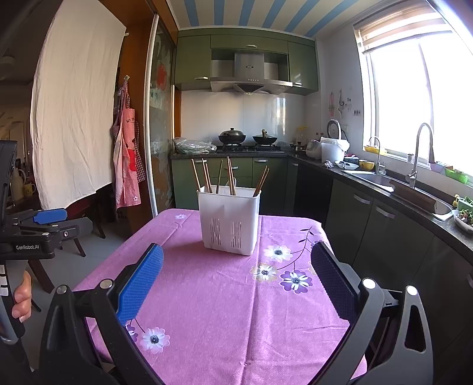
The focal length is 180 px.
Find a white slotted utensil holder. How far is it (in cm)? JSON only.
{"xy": [229, 221], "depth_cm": 41.8}
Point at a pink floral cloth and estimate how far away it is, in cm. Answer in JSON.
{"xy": [222, 296], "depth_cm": 31.5}
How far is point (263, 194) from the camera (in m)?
2.074
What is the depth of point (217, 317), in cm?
26.6
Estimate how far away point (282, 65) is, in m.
1.904
